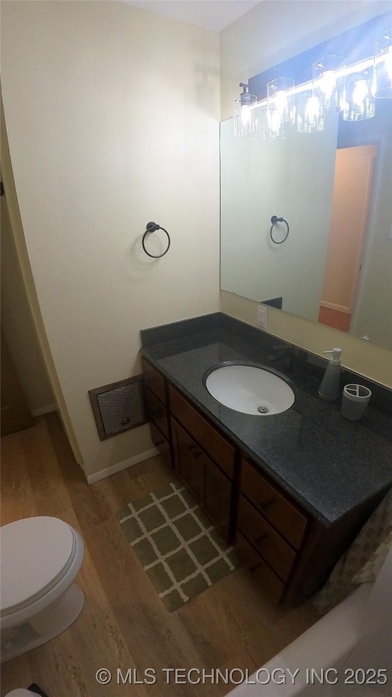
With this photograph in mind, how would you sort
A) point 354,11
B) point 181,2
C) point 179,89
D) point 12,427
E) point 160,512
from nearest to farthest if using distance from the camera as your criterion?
point 354,11 → point 181,2 → point 179,89 → point 160,512 → point 12,427

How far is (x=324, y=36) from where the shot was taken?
1027mm

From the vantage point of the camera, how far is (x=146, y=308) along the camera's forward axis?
1.63 m

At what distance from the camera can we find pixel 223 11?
1.23m

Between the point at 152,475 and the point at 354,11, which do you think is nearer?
the point at 354,11

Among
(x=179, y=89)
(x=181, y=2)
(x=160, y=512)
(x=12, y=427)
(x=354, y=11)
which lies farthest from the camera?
(x=12, y=427)

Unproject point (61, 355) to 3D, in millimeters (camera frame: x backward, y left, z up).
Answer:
(-1499, 655, -34)

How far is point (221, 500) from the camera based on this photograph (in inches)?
52.9

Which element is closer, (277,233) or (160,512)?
(277,233)

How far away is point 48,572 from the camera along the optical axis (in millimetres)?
1145

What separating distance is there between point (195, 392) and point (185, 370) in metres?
0.18

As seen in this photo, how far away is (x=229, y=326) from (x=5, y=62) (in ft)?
4.69

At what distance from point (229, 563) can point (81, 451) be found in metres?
0.98

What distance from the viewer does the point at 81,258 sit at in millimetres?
1382

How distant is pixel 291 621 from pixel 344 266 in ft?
4.80

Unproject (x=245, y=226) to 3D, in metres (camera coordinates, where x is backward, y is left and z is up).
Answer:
(-1.57, -0.26, 0.62)

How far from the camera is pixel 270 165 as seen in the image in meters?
1.37

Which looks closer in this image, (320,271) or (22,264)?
(320,271)

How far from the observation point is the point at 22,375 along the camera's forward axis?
237cm

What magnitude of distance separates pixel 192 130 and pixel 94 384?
134 centimetres

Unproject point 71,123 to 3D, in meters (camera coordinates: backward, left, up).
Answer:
(-1.19, 0.48, 0.87)

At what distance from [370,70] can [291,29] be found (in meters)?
0.39

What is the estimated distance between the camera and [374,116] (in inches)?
38.0
